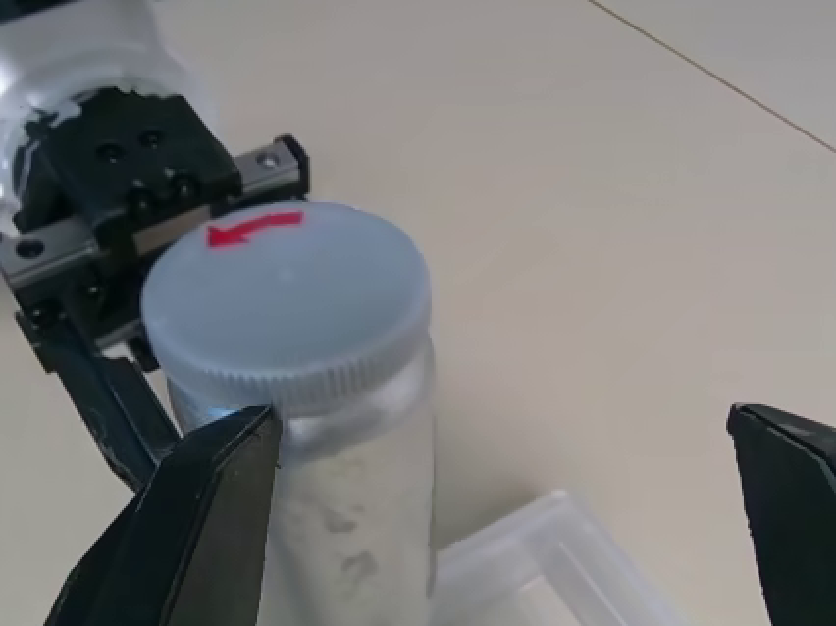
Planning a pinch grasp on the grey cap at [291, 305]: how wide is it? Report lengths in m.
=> 0.054 meters or so.
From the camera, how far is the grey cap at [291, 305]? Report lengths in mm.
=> I'd estimate 146 millimeters.
